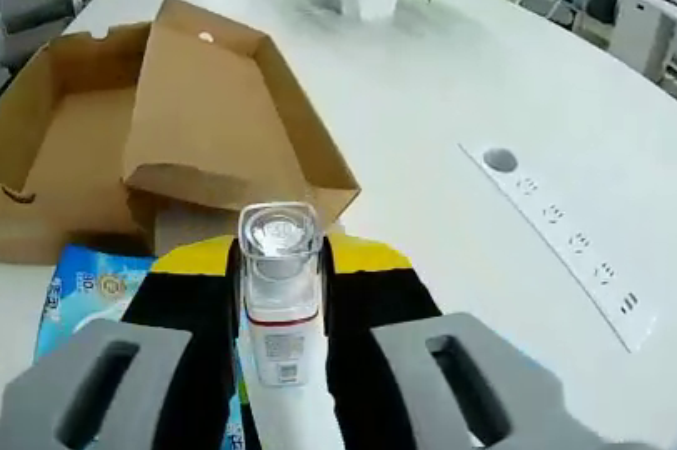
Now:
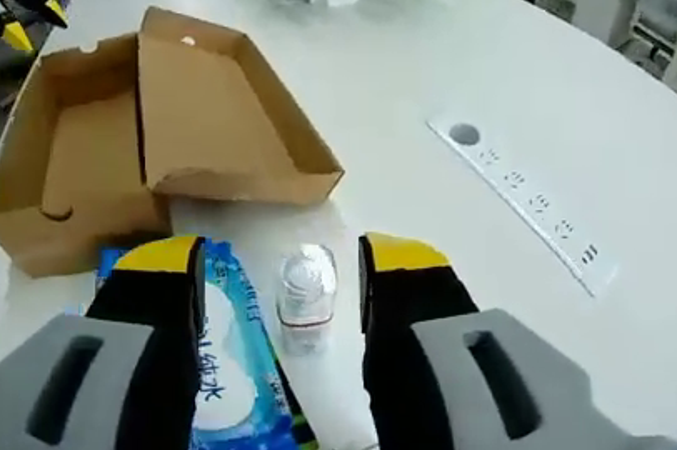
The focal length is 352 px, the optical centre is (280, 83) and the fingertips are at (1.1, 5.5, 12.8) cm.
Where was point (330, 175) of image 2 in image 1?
[345, 192]
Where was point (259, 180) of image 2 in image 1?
[258, 190]
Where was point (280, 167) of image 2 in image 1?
[289, 178]
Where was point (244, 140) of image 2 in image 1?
[252, 146]
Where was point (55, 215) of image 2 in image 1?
[19, 197]
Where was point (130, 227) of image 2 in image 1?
[100, 223]
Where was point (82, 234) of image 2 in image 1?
[57, 224]
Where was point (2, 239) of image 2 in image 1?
out of view
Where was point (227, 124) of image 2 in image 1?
[236, 127]
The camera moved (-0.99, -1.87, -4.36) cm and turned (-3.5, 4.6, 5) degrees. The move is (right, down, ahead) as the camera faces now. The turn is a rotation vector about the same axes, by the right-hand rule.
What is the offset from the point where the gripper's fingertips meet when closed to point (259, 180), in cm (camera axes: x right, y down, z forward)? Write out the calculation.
In image 1: (258, 190)
Lens distortion: small
Corrected for the turn = (258, 190) rotated by (3.5, -4.6, -5) degrees = (238, 170)
Parallax in x = 238 − 259 = -21 px
Pixels from centre = 238 − 280 = -42 px
Depth = (focal length × move right − pixels from centre × move ahead) / parallax = (352 × (-0.99) − (-42) × (-4.36)) / (-21) = (-348.48 − 183.12) / (-21) = -531.6 / (-21) = 25.3 cm
Right of the camera ≈ -1.6 cm
Down from the camera ≈ 7.2 cm
From the fingertips = (right, down, depth) − fingertips = (-1.6, 7.2, 25.3) − (1.1, 5.5, 12.8) = (-2.7, 1.7, 12.5) cm
Would closing now pinch that exact spot? no
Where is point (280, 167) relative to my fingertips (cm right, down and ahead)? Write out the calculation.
In image 1: (289, 178)
Lens distortion: small
Corrected for the turn = (289, 178) rotated by (3.5, -4.6, -5) degrees = (268, 155)
Parallax in x = 268 − 280 = -12 px
Pixels from centre = 268 − 280 = -12 px
Depth = (focal length × move right − pixels from centre × move ahead) / parallax = (352 × (-0.99) − (-12) × (-4.36)) / (-12) = (-348.48 − 52.32) / (-12) = -400.8 / (-12) = 33.4 cm
Right of the camera ≈ 0.1 cm
Down from the camera ≈ 8.1 cm
From the fingertips = (right, down, depth) − fingertips = (0.1, 8.1, 33.4) − (1.1, 5.5, 12.8) = (-1.0, 2.6, 20.6) cm
Would closing now pinch that exact spot? no
